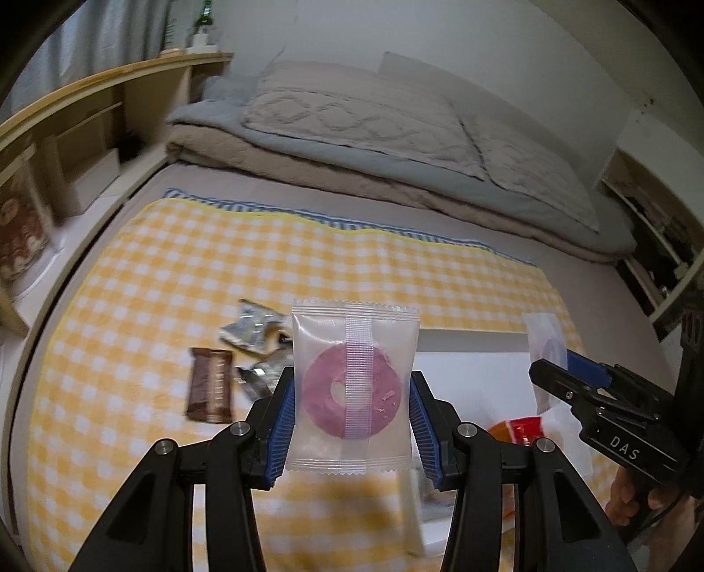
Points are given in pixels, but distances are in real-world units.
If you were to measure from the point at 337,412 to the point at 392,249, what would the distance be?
42.1 cm

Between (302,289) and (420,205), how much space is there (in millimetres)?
445

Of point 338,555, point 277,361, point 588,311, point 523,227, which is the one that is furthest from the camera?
point 523,227

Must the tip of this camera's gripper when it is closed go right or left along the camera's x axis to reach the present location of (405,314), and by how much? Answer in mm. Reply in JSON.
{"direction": "right", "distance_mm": 22}

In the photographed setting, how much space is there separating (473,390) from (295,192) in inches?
20.38

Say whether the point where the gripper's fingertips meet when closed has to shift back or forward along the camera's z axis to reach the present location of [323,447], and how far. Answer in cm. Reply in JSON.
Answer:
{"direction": "back", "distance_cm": 2.1}

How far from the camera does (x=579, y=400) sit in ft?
0.378

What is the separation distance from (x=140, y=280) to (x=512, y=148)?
3.433 ft

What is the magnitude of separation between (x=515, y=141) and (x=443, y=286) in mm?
747

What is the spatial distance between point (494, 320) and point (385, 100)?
2.118 feet

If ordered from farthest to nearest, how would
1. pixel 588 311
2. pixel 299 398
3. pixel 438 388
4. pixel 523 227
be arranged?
pixel 523 227, pixel 588 311, pixel 438 388, pixel 299 398

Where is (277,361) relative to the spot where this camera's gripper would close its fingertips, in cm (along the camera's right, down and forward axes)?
(-7.9, 1.7, 16.3)

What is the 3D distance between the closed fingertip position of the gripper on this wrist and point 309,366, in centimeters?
2.8

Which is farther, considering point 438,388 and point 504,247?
point 504,247

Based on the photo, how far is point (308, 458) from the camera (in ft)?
0.356

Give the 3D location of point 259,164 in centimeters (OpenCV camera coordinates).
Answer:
(-20.5, -32.9, 55.0)

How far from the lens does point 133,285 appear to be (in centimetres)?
29.2

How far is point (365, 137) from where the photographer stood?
23.91 inches

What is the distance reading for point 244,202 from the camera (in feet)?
1.589

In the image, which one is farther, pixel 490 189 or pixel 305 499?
pixel 490 189

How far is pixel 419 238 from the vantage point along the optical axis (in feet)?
1.813

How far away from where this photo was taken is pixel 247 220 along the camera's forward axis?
1.440 ft

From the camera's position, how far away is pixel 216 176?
0.528m

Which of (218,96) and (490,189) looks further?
(490,189)

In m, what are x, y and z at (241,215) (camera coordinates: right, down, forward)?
(-0.188, -0.164, 0.440)

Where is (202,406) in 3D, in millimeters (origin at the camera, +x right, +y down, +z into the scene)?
(-152, 96, 251)

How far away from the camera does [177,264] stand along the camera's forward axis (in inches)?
13.33
